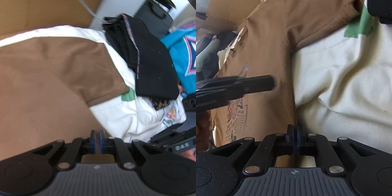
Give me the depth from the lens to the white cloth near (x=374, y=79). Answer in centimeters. roughly 10.8 centimeters
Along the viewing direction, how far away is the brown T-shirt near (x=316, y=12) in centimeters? roughly 18.0 centimeters
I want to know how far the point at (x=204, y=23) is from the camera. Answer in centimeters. roughly 65.8 centimeters
